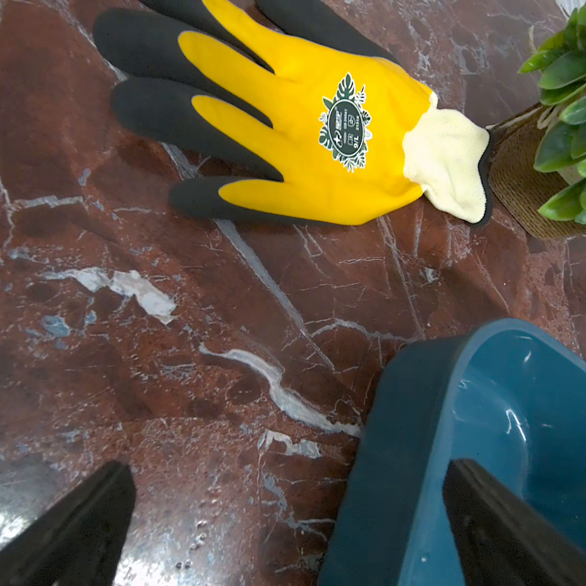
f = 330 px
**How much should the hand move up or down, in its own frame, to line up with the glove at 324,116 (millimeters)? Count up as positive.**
87

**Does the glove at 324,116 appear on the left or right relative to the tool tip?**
right

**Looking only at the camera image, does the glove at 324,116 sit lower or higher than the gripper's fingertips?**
Higher.

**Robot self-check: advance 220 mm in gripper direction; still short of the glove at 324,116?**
No.

